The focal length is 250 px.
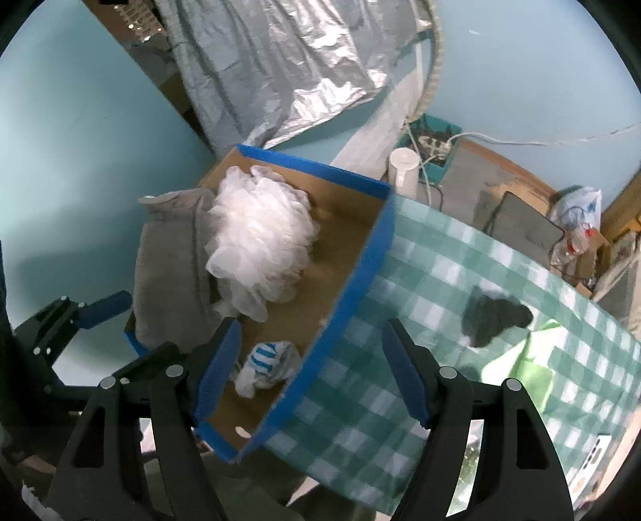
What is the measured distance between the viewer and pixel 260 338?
30.7cm

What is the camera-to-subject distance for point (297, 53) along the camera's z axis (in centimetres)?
34.0

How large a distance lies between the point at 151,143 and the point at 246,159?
16.9 centimetres

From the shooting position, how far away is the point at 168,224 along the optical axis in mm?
231

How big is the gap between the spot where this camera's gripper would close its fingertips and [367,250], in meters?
0.097

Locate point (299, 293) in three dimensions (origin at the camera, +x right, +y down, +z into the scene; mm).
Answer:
(-14, 44, 313)

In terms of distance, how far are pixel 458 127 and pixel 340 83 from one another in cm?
95.9

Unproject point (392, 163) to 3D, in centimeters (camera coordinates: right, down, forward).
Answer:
(31.7, -37.0, 86.5)

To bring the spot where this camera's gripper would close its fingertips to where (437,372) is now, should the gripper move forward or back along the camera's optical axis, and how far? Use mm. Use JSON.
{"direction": "back", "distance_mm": 57}

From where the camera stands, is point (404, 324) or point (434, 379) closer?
point (434, 379)

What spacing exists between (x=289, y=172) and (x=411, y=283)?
0.660 ft

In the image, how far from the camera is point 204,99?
0.300 metres

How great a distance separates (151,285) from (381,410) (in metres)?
0.301

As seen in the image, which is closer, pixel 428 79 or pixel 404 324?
pixel 404 324

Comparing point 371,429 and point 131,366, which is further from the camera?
point 371,429

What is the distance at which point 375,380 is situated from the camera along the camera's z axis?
0.830 ft

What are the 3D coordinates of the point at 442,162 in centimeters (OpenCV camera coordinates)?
(61.8, -45.3, 97.6)

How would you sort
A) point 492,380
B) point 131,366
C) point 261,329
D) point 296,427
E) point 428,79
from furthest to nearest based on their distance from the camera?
point 428,79, point 261,329, point 296,427, point 492,380, point 131,366

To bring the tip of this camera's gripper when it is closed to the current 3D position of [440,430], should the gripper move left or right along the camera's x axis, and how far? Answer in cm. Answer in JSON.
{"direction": "right", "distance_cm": 3.5}

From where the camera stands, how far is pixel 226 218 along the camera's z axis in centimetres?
25.8

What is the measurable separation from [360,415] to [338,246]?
21.4 centimetres

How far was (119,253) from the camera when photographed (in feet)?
1.110

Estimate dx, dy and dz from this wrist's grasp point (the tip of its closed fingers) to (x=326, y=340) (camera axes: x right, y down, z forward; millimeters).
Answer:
(13, 35, 82)

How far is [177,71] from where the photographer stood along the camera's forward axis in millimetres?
336

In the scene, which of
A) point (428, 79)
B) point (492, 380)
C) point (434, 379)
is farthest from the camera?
point (428, 79)

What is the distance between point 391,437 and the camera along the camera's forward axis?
0.724ft

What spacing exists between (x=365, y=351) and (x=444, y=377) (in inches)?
8.34
